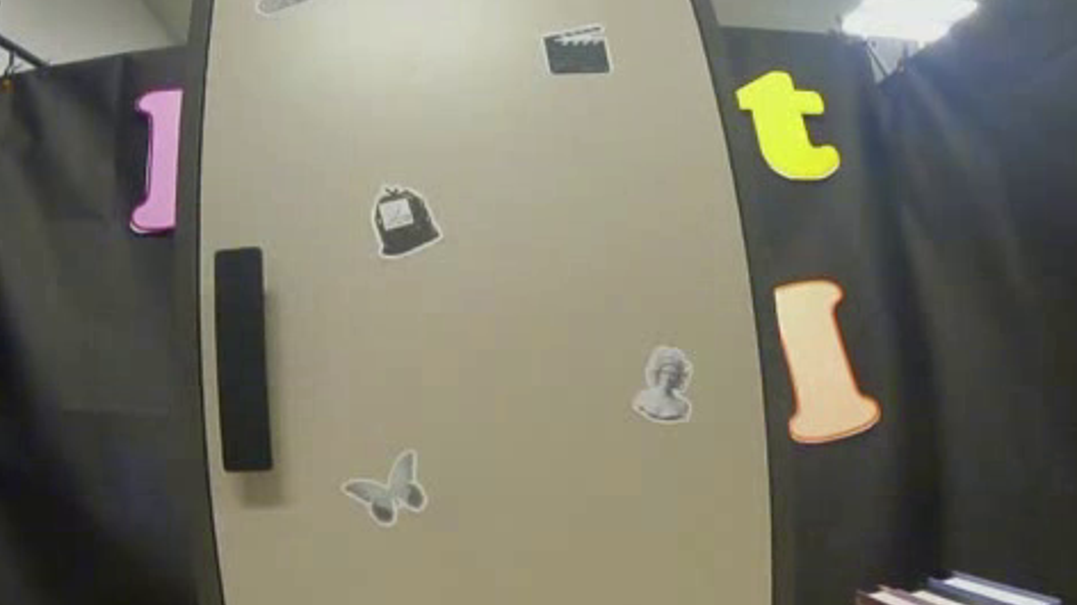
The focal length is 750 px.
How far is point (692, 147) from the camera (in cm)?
45.5
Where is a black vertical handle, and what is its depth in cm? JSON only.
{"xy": [243, 357], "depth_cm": 40.6}
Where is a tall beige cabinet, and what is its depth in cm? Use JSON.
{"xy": [482, 377], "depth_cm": 43.4}
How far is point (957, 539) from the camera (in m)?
0.96
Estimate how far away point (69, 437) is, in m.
1.12
